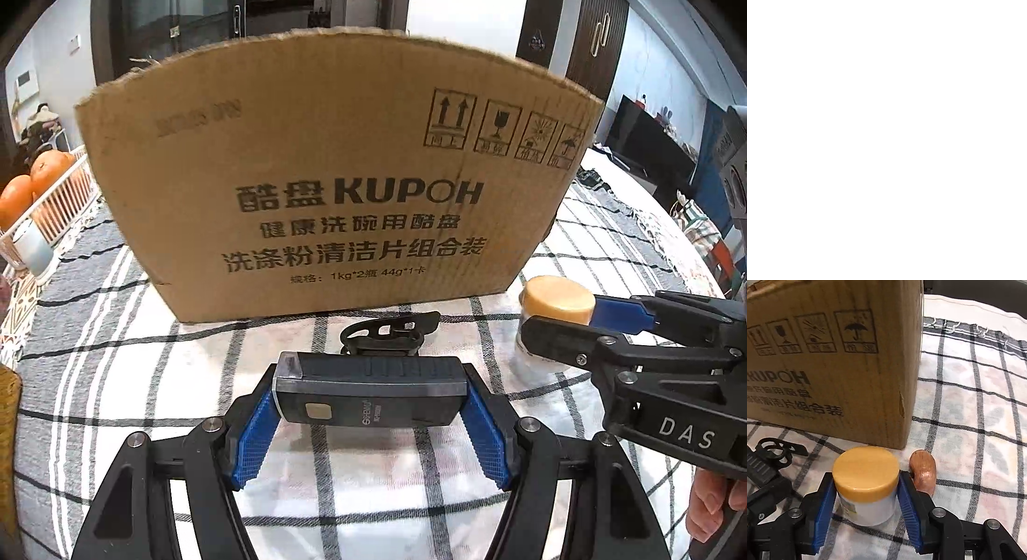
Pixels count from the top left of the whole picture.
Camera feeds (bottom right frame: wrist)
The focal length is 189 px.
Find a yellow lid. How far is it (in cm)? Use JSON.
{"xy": [866, 487], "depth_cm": 9.8}
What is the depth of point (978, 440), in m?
0.163
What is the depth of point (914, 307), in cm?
7.3
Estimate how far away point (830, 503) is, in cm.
10.0
